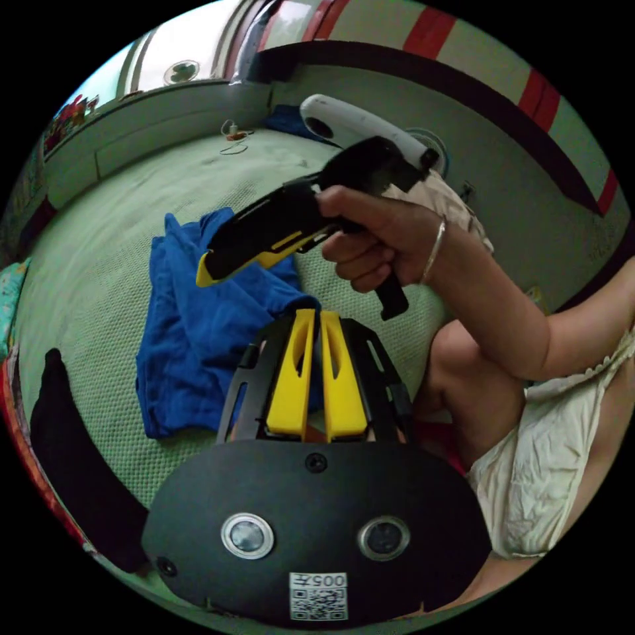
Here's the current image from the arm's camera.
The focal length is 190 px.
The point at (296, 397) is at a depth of 0.072 meters.
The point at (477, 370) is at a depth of 0.212 meters.
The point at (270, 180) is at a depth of 0.412 meters.
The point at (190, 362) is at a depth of 0.186 meters.
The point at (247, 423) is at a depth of 0.061 meters.
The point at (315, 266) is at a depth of 0.302 meters.
